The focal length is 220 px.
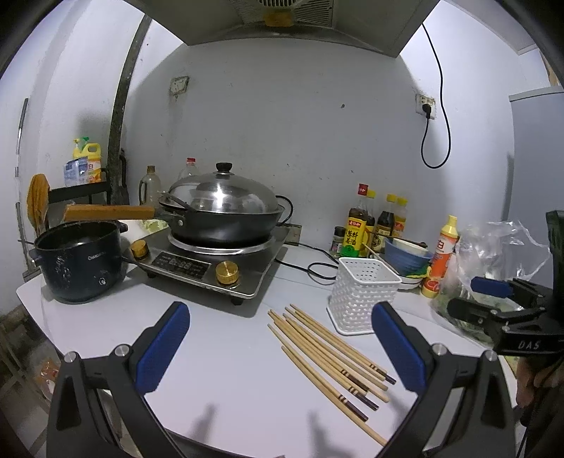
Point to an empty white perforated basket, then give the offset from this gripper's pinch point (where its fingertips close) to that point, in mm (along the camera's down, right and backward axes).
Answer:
[363,294], offset (55, 139, -199)

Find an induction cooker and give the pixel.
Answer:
[215, 264]

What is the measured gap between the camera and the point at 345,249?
67.2 cm

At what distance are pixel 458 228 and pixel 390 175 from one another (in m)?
0.397

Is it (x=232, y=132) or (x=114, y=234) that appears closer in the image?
(x=114, y=234)

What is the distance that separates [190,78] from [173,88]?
9.0cm

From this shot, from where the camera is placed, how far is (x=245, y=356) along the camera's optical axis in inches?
11.54

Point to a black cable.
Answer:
[318,275]

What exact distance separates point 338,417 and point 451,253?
0.510 meters

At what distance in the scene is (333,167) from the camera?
72.0 cm

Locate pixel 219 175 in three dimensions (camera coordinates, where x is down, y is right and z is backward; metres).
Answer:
(-0.155, -0.143, -0.492)

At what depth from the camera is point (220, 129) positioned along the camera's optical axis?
737 millimetres

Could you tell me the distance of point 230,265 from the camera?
0.370 metres

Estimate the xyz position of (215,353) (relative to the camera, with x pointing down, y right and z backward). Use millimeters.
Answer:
(172, -97, -288)

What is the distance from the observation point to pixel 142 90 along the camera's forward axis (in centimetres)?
71.4

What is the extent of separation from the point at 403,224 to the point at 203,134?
0.830m

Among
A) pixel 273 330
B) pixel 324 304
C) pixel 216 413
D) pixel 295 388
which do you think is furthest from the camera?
pixel 324 304

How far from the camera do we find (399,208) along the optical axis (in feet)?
2.225

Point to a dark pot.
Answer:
(79, 261)

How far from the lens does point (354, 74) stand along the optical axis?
0.596 meters

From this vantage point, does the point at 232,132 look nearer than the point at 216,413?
No

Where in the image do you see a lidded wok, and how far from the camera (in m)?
[222,211], 0.421 m
